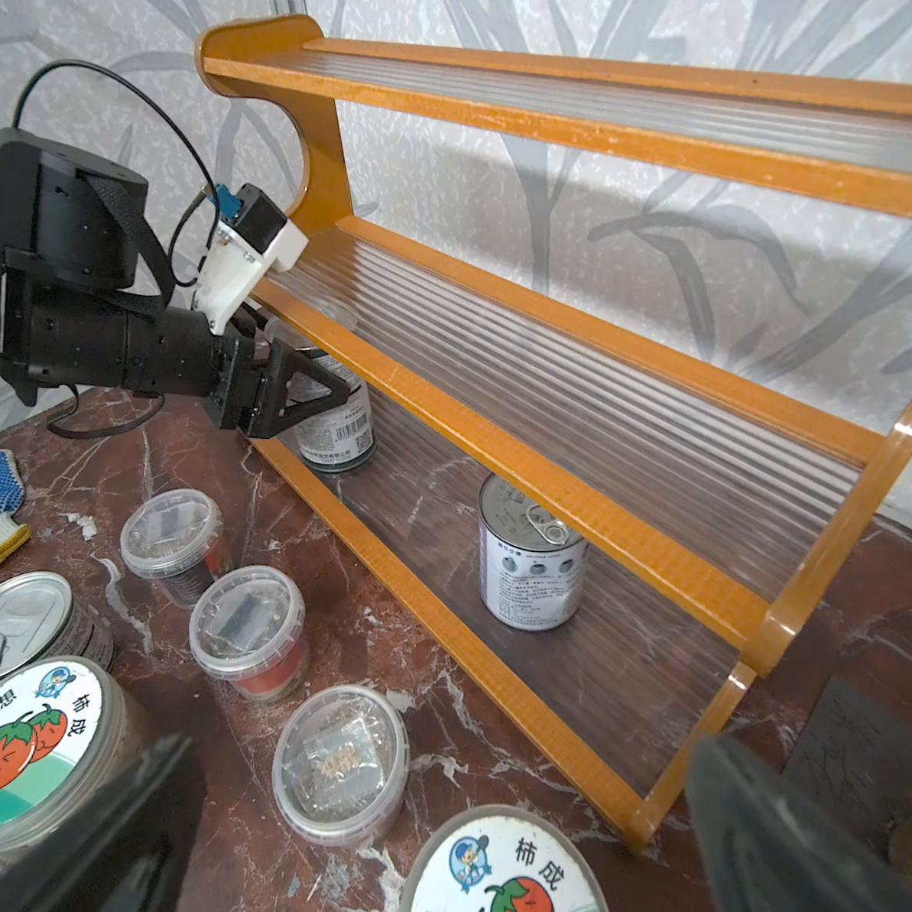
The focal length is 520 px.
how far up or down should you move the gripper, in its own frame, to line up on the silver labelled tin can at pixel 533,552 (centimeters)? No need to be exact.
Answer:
9 centimeters down
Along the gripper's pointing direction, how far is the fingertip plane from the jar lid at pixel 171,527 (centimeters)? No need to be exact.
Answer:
26 centimeters
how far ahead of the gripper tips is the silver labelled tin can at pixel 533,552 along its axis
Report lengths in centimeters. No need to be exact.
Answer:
19 centimeters
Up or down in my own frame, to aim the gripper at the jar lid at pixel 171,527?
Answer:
down
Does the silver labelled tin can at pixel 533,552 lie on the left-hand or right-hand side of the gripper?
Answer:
right
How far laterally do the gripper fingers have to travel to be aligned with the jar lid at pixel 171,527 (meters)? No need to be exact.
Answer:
0.21 meters to the left
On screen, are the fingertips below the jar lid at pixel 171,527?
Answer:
yes
